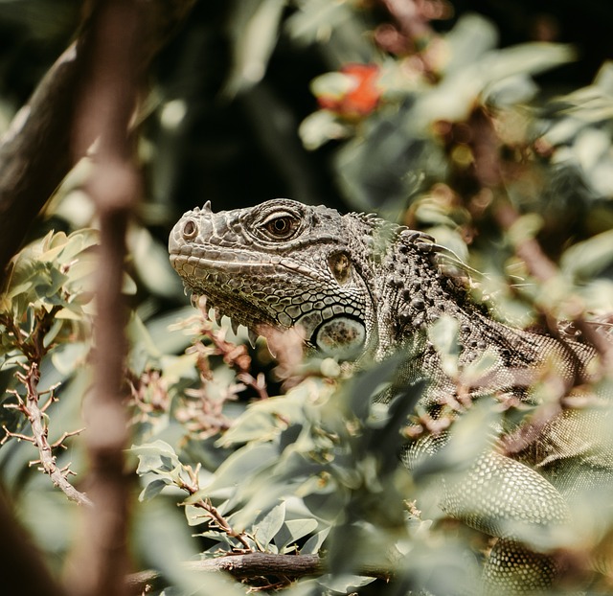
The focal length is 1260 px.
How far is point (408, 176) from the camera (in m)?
0.501
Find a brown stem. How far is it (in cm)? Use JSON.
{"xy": [44, 437], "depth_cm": 44.0}
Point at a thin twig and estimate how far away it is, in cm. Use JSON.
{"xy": [212, 509], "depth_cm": 43.7}
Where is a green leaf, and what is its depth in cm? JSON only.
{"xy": [242, 466], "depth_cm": 43.7}
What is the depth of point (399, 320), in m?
0.510
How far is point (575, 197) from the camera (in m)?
0.594
